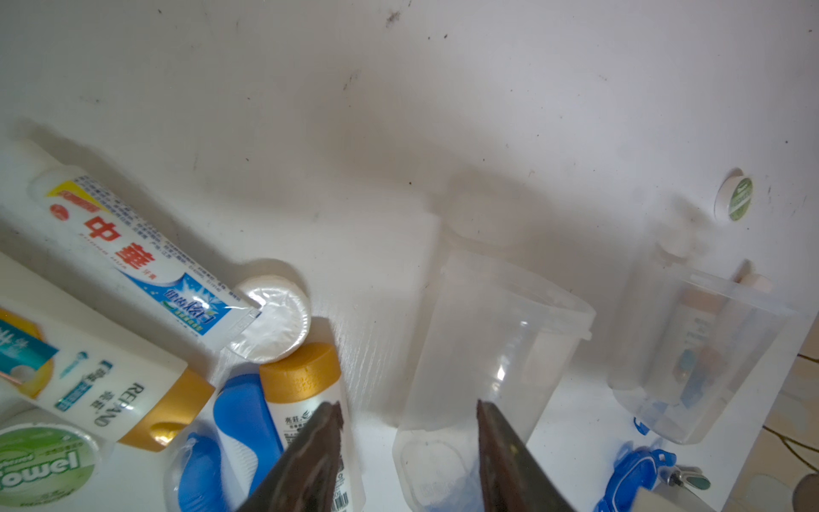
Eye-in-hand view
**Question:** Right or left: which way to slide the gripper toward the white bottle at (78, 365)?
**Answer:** left

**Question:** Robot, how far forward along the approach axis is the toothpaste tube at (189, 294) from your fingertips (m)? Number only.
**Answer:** 0.049

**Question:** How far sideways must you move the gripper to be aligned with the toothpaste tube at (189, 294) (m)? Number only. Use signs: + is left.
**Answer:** 0.102

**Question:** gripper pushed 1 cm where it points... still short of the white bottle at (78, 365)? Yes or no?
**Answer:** yes

